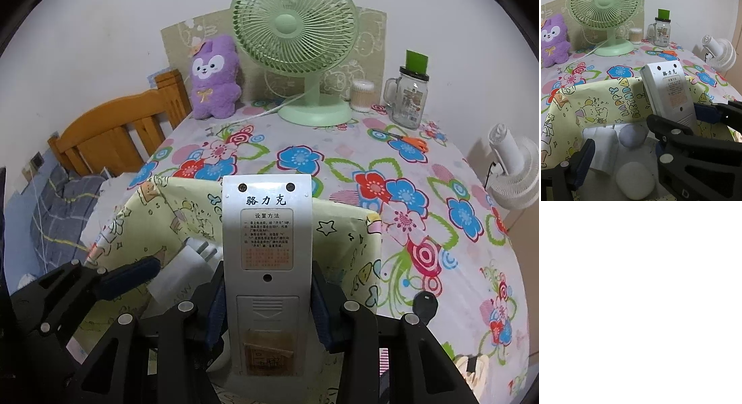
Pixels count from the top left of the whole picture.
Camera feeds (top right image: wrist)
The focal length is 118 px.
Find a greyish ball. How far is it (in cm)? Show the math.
Position in the image: (632, 135)
Edges: (619, 132), (645, 138)
Size in pixels = sqrt((645 - 619)^2 + (138 - 132)^2) = 27 px
True size ≈ 4.3 cm
Depth = focal length * true size / size in pixels = 118 * 4.3 / 27 = 18.8 cm
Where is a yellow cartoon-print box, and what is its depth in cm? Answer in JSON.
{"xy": [604, 101], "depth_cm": 15.5}
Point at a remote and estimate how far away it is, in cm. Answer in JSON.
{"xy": [668, 92], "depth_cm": 10.3}
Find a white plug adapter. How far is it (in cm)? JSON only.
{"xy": [602, 149], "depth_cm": 13.4}
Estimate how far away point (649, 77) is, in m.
0.102
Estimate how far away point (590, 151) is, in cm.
9.5
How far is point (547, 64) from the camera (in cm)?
38.2
